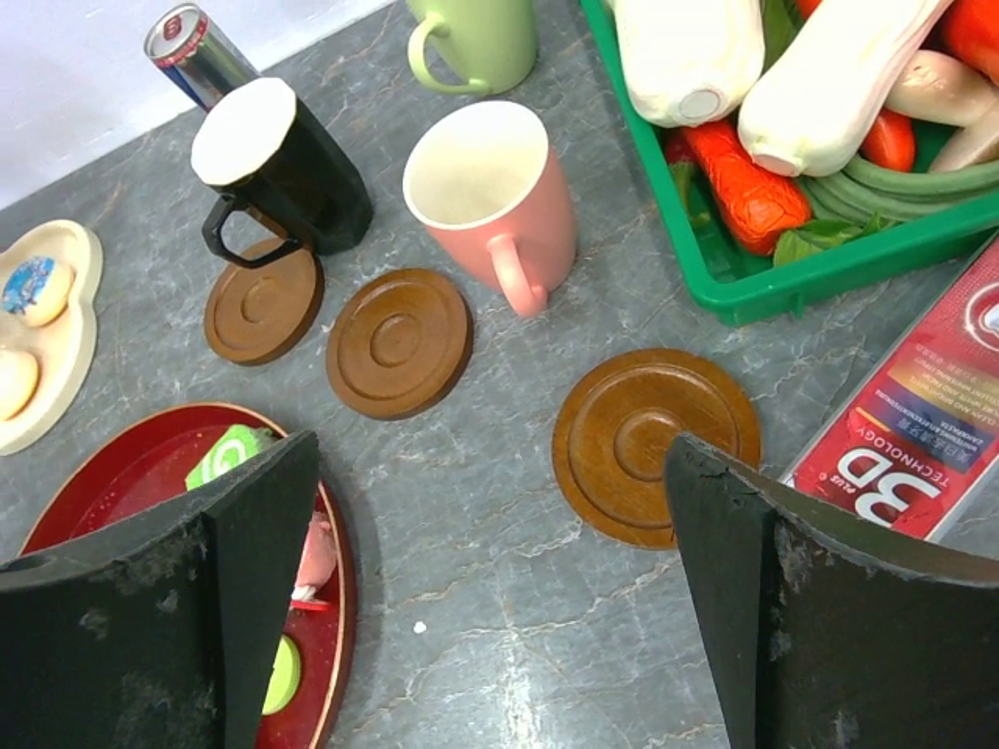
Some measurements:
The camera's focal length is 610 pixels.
Prompt: In the image, which direction should the black mug @ (266, 155) be nudged to increase its distance from the pale green mug @ (484, 38), right or left?
Response: Left

Prompt: Cutting the photo along a vertical line between the pink mug @ (484, 180) and the black mug @ (266, 155), which half, right or left, would the black mug @ (266, 155) end up in?
Response: Left

Prompt: Which has less clearance from the photo's bottom edge, the pale green mug @ (484, 38) or the black mug @ (266, 155)?
Response: The black mug

Prompt: Ranking the objects by how close they appear to the image's bottom edge, closest first, does the pale green mug @ (484, 38) rank above the black mug @ (266, 155)?
Response: No

